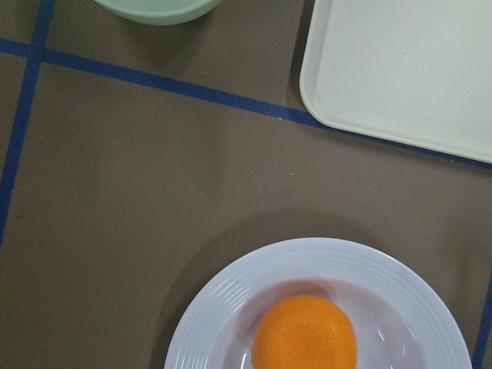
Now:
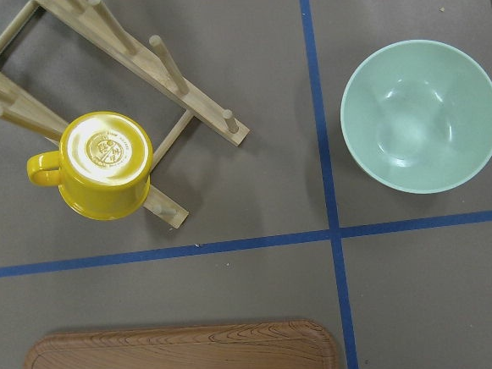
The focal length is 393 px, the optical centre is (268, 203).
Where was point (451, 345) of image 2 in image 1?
[127, 229]
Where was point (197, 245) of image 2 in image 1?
out of view
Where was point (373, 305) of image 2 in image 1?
[52, 154]
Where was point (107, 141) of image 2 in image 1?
out of view
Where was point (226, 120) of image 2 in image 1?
out of view
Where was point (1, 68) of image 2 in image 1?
out of view
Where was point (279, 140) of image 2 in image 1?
out of view
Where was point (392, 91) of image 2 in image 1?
out of view
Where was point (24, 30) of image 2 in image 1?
out of view
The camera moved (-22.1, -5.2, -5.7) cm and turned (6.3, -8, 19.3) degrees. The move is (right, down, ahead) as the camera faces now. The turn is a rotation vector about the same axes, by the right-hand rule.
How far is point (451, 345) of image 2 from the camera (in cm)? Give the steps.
Same point in image 1: (127, 229)
Lens distortion: small
With the camera's turn undone = (127, 229) rotated by (-6.3, 8, -19.3) degrees = (206, 306)
Shift in x = 206 - 451 = -245 px
Pixels from centre = 206 - 268 = -62 px
Depth = (focal length * move right - pixels from centre * move ahead) / shift = (393 * (-22.1) - (-62) * (-5.7)) / (-245) = (-8685.3 - 353.4) / (-245) = -9038.7 / (-245) = 36.9 cm
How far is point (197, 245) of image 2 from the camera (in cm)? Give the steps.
Same point in image 1: out of view, so can't triangulate
Depth ≈ 39.2 cm
